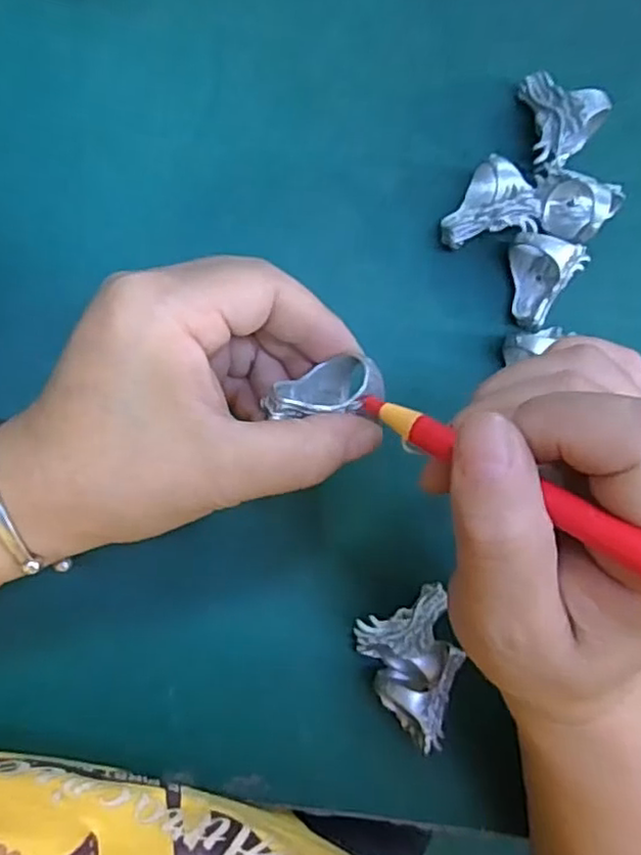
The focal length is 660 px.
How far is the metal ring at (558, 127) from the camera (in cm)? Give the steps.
Opposite edges: (546, 72), (546, 169)
True size ≈ 4.2 cm
Apparent size = 169 - 72 = 97 px
Depth = focal length · true size / apparent size = 660 · 4.2 / 97 = 28.6 cm
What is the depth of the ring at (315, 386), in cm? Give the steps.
Opposite edges: (263, 398), (383, 386)
True size ≈ 3.8 cm
Apparent size = √((383 - 263)² + (398 - 386)²) = 121 px
Depth = focal length · true size / apparent size = 660 · 3.8 / 121 = 20.7 cm
